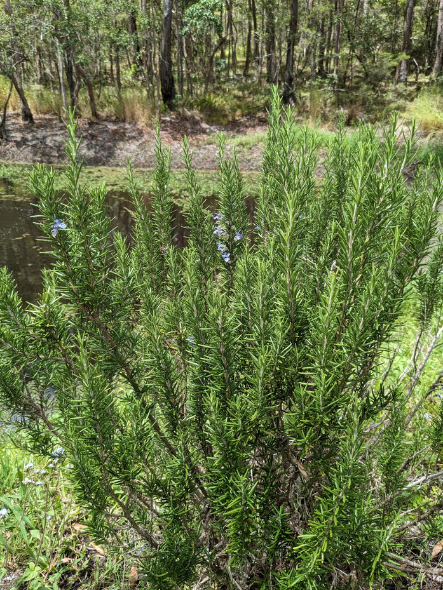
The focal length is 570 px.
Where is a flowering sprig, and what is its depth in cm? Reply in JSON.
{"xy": [225, 236], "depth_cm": 90.9}
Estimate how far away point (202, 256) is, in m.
0.889
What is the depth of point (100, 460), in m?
0.752
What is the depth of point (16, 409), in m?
0.815
